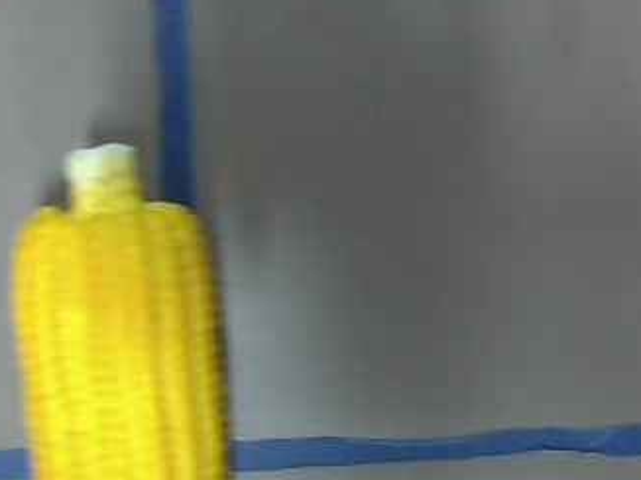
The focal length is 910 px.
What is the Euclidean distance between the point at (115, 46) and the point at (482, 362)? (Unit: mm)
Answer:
151 mm
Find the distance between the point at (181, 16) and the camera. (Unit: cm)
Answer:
27.6 cm
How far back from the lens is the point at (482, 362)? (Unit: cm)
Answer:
29.6 cm
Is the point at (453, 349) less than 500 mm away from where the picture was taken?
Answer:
yes
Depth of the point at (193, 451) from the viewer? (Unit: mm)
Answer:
253 mm
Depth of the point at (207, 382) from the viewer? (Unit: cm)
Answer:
25.6 cm
